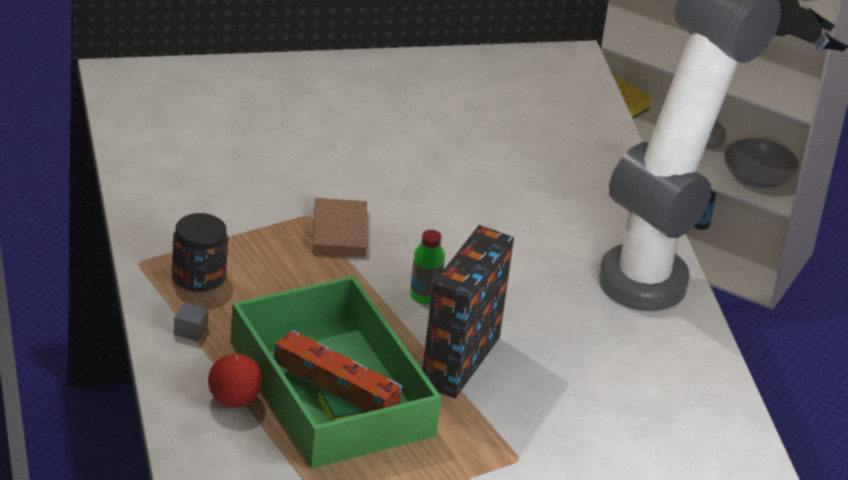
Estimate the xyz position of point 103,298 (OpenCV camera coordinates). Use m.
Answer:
(-0.595, 0.109, 4.766)

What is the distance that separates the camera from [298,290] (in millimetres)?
3860

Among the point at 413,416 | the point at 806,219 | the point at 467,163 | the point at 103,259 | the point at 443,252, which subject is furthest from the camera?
the point at 806,219

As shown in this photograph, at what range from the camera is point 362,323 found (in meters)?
3.891

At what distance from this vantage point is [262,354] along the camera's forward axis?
3749 mm

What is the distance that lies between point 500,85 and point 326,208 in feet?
1.695

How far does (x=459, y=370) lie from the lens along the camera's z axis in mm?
3778

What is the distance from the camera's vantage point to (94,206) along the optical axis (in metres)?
4.632

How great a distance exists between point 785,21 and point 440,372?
0.789 meters

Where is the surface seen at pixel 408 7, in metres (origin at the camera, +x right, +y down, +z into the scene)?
(-0.027, -0.408, 4.505)

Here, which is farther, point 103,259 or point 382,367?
point 103,259

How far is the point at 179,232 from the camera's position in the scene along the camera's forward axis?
12.829 ft

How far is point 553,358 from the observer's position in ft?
12.819

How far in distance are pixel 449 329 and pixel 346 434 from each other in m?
0.226

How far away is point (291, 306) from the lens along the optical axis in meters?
3.871

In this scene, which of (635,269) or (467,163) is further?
(467,163)

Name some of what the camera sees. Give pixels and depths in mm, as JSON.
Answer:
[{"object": "box", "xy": [336, 373], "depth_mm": 3733}]

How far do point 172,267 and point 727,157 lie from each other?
5.353 feet
